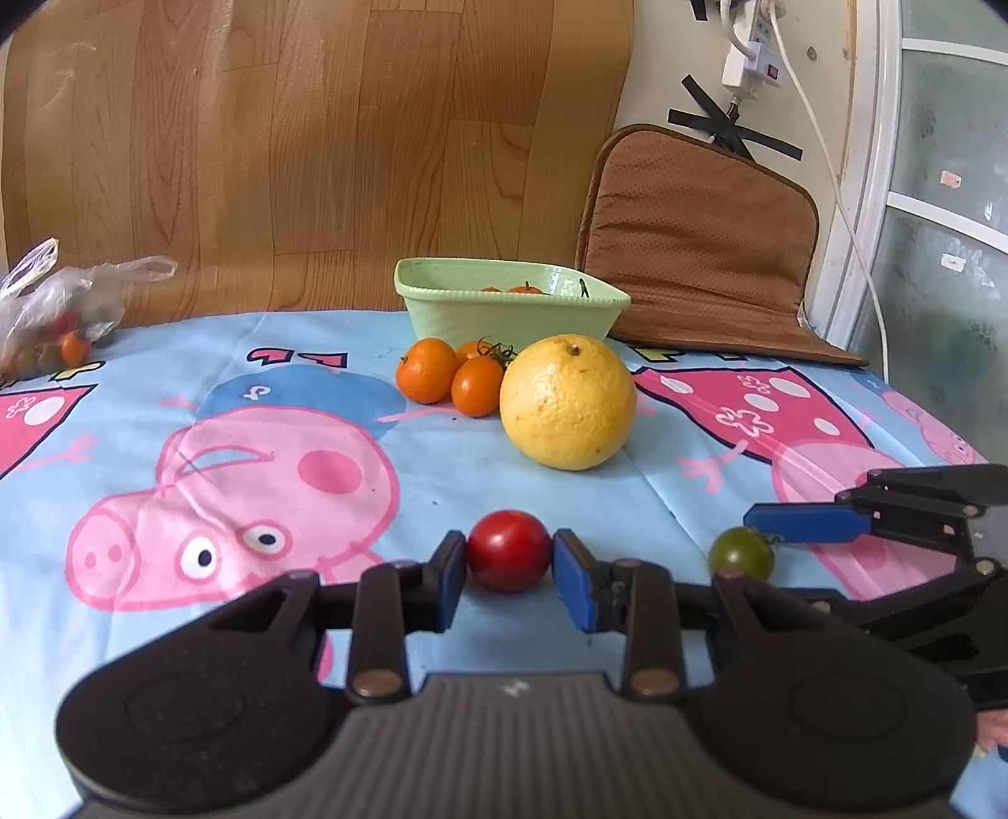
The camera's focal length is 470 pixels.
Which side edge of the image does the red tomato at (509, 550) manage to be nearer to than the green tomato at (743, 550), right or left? left
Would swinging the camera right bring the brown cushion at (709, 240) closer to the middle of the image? yes
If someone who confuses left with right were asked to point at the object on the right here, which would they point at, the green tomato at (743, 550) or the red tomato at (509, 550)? the red tomato
